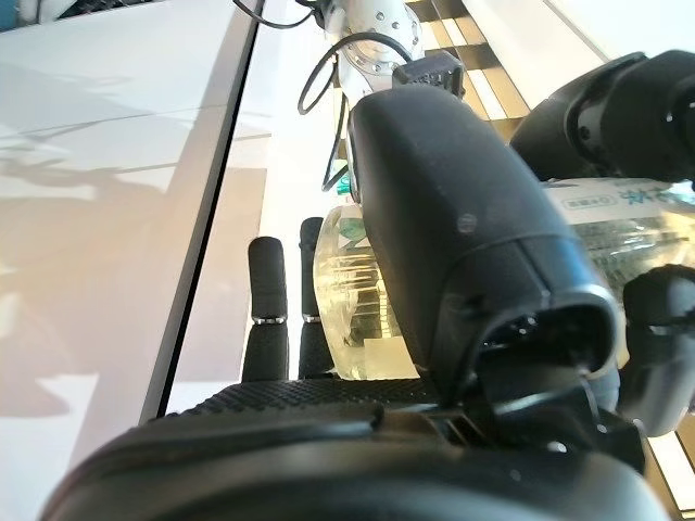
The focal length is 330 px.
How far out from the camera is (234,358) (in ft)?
0.700

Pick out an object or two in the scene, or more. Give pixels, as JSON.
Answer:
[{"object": "bottle", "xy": [354, 294]}]
